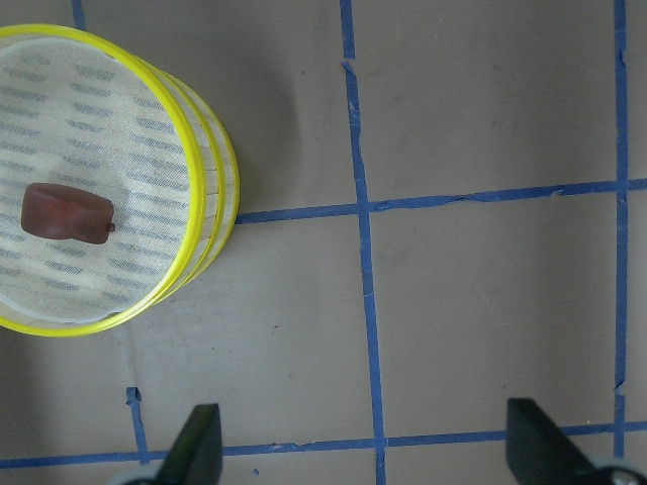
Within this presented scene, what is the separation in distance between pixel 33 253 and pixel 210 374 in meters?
0.198

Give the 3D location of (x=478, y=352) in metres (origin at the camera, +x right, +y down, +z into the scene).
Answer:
(0.148, 0.106, 0.456)

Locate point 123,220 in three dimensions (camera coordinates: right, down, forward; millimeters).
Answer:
(-156, -17, 364)

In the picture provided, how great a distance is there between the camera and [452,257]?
17.40 inches

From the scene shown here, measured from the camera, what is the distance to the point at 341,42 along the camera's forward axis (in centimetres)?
41.9

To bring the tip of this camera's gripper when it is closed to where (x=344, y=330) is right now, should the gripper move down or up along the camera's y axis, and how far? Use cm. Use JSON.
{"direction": "down", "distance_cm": 2.9}

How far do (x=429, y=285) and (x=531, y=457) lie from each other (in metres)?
0.323

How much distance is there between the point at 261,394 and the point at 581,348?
0.316 meters

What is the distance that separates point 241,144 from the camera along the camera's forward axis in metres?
0.438

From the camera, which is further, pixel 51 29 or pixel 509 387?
pixel 509 387

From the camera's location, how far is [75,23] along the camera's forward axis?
1.404 ft

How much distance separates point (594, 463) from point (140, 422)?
46.4 centimetres

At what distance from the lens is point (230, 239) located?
0.452 metres

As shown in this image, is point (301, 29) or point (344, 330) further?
point (344, 330)

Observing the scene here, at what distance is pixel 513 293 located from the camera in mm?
445

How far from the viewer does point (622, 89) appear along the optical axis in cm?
41.3

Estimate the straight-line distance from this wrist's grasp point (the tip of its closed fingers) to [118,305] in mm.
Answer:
277

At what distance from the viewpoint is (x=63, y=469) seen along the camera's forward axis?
497mm

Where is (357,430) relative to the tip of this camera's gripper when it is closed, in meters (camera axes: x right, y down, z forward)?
(0.020, 0.133, 0.315)

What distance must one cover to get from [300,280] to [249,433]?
0.560ft

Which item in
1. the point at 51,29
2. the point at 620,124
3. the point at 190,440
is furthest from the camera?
the point at 620,124

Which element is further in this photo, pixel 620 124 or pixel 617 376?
pixel 617 376

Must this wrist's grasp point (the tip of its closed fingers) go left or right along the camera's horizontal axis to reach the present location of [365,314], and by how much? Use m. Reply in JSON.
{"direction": "right", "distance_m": 0.027}

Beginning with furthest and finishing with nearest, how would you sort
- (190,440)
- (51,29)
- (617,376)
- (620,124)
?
(617,376) → (620,124) → (51,29) → (190,440)

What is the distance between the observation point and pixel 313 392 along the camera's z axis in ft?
1.547

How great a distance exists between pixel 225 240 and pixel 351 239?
11.8 centimetres

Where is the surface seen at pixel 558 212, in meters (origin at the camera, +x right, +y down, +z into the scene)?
(0.213, -0.027, 0.430)
